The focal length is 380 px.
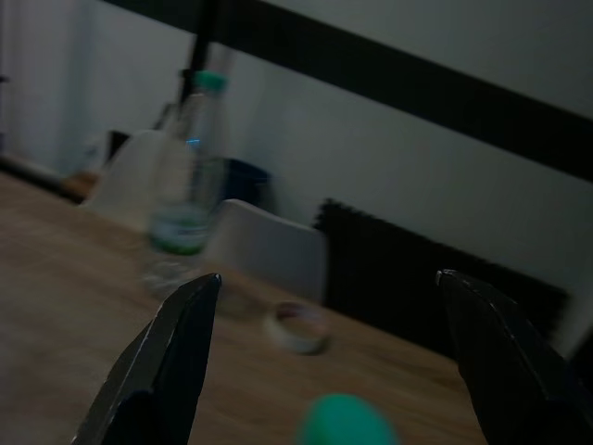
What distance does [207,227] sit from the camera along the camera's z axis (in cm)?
46.9

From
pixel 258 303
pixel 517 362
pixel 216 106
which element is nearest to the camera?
pixel 517 362

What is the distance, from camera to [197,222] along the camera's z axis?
44.9 centimetres

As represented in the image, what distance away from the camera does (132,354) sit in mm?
73

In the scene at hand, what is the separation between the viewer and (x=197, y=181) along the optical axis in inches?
16.81

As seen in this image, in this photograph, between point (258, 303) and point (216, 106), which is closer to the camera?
point (216, 106)

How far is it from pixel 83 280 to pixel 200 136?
247 mm

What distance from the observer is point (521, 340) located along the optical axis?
74 mm

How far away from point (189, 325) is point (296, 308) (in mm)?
522

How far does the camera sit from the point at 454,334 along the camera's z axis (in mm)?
99

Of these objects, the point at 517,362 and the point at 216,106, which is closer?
the point at 517,362

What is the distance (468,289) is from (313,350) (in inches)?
17.53

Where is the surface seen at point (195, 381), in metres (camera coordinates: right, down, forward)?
(-0.024, 0.038, 0.087)

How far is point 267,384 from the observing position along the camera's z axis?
0.43m

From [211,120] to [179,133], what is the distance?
0.04 meters

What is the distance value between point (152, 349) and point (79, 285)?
18.43 inches

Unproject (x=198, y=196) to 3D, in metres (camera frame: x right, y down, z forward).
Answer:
(-0.115, -0.023, 0.437)

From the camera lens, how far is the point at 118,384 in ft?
0.22

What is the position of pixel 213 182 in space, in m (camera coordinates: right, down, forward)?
(-0.099, -0.039, 0.443)

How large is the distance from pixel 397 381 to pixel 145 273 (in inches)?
14.14

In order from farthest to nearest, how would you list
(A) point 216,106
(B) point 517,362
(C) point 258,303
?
(C) point 258,303, (A) point 216,106, (B) point 517,362

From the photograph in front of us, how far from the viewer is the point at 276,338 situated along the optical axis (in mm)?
497
